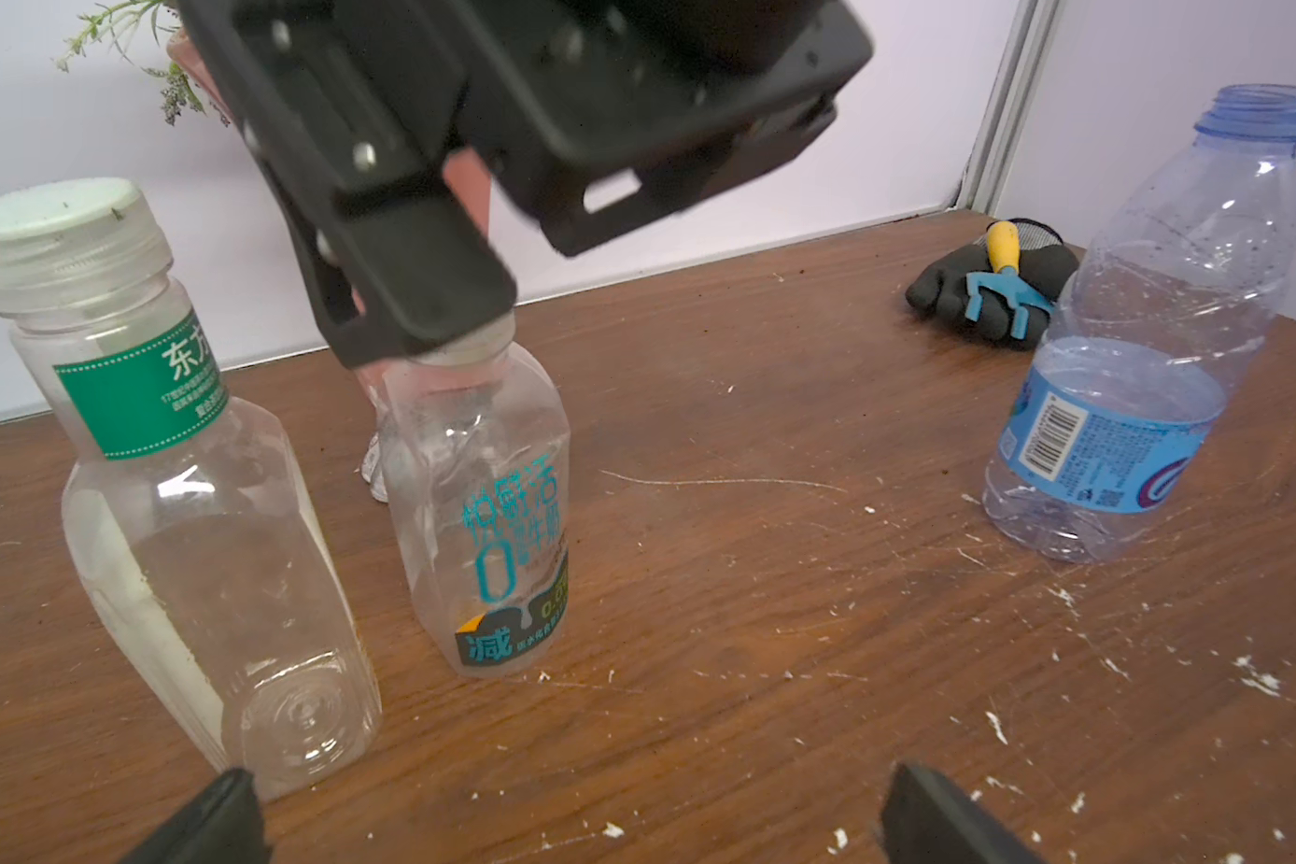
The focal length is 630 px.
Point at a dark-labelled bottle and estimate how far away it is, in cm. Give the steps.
Location: (491, 516)
Edges: (395, 528), (568, 499)
Apparent span = sqrt((568 - 395)^2 + (528 - 499)^2) = 175 px
Actual span ≈ 6.9 cm
Depth = focal length * actual span / apparent span = 630 * 6.9 / 175 = 24.8 cm
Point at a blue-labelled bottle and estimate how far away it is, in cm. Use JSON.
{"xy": [1119, 400], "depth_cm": 26.3}
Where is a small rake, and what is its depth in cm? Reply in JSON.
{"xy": [1003, 276], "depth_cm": 50.2}
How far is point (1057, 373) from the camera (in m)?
0.278
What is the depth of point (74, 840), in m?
0.231
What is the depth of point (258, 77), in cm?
8.3
